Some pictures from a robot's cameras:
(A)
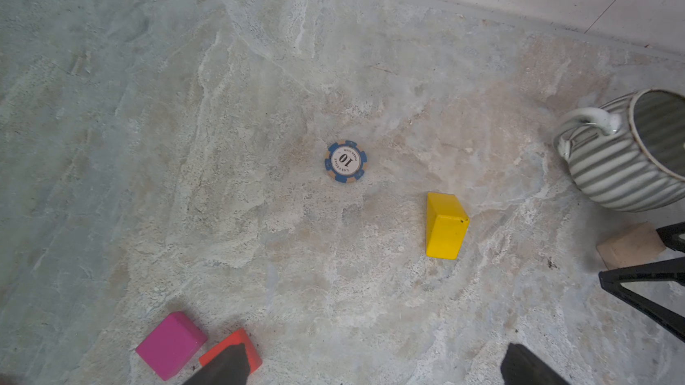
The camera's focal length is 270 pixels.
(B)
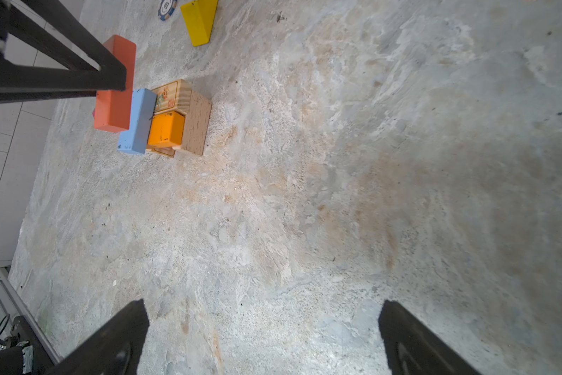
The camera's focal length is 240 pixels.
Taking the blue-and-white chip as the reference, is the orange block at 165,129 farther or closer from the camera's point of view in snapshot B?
Closer
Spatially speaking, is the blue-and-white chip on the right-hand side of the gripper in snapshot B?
No
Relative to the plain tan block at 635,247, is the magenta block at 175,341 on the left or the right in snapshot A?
Left
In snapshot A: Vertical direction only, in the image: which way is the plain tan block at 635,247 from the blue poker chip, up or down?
Down
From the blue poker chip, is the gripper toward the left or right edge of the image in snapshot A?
Right
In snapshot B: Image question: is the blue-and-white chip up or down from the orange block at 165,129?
Up
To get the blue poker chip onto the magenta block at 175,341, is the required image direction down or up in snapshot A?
Down
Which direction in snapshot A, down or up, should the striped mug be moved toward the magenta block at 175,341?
Down
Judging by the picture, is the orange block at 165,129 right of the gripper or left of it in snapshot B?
Left
